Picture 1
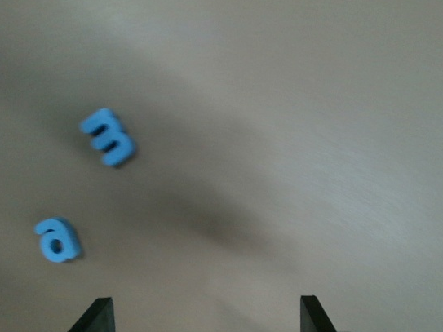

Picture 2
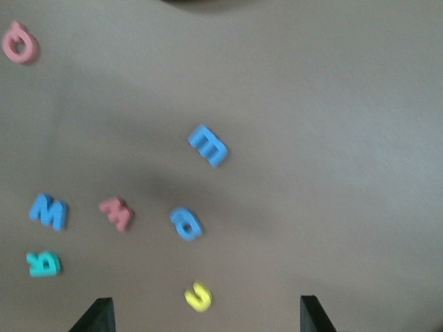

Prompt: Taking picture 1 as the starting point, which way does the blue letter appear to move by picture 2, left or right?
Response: right

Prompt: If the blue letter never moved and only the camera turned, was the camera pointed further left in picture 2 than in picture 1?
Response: yes

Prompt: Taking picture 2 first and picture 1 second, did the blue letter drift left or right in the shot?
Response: left

